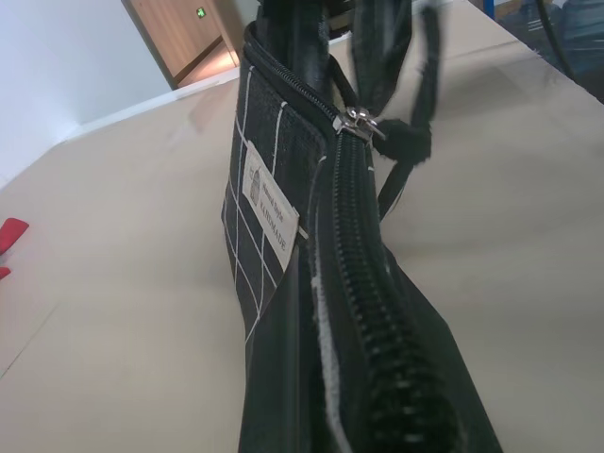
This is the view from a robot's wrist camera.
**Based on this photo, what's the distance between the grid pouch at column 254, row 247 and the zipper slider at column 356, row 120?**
9.2 cm

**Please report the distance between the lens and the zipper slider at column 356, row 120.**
9.0 cm

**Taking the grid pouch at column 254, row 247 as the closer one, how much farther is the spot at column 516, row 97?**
10.6 cm

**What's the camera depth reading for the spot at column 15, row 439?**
20.8 cm

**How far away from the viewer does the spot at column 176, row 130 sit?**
54.8 cm

